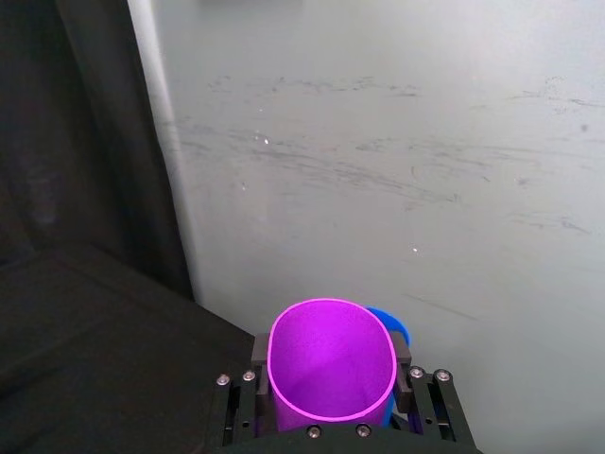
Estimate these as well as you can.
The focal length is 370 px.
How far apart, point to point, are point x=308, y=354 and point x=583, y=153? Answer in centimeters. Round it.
41 centimetres
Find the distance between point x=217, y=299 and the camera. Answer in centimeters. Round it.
110 centimetres
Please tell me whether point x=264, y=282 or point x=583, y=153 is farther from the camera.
point x=264, y=282
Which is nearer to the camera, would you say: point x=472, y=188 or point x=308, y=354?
point x=308, y=354
